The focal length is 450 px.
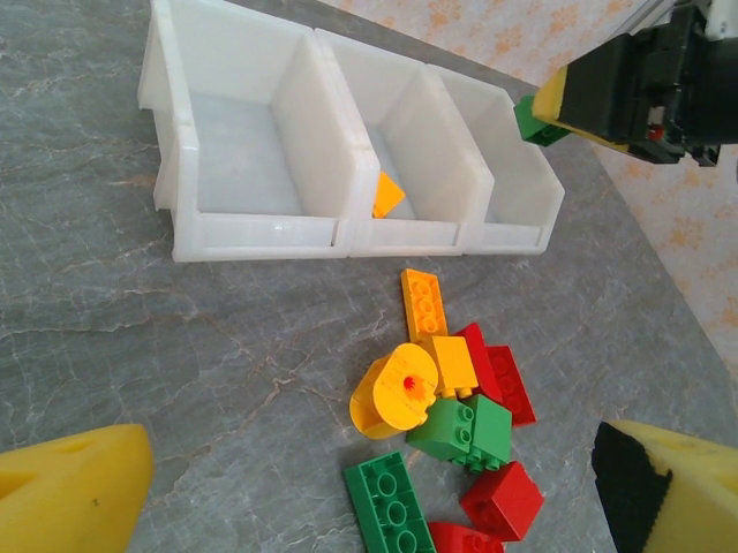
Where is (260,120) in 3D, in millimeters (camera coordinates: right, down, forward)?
(-88, -134, 385)

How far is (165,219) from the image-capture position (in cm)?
29.8

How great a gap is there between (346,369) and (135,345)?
13.3 centimetres

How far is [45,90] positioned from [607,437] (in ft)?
1.213

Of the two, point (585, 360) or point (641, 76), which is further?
point (585, 360)

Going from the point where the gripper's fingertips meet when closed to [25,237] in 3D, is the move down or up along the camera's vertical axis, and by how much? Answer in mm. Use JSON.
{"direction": "up", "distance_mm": 57}

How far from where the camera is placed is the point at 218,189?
0.330 metres

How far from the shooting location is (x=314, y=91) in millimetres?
337

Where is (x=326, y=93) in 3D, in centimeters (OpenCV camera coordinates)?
(-2.6, -13.2, 32.4)

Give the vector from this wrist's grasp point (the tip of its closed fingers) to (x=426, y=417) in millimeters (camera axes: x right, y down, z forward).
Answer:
(39, 54, 194)

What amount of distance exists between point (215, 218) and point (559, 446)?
0.330 meters

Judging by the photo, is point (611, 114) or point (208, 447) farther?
point (611, 114)

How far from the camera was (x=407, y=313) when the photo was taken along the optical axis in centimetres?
35.9

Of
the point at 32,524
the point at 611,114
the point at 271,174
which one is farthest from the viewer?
the point at 271,174

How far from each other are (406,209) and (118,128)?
244mm

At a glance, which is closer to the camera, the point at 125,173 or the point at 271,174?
the point at 125,173

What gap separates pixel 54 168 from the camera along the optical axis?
0.907 ft

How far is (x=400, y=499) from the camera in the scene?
0.272 meters

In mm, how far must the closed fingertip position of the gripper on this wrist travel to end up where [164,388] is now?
191

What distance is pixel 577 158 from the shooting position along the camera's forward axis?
72.5 cm

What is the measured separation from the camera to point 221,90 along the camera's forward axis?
1.214ft

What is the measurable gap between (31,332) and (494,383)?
290 millimetres

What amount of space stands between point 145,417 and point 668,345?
0.602 meters

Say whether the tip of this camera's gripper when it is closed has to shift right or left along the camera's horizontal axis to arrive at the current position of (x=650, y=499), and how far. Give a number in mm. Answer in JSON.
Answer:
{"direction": "right", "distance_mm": 47}

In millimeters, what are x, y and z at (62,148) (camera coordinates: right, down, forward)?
(-191, -83, 286)

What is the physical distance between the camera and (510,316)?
43.5 cm

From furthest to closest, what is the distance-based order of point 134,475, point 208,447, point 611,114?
point 611,114 > point 208,447 > point 134,475
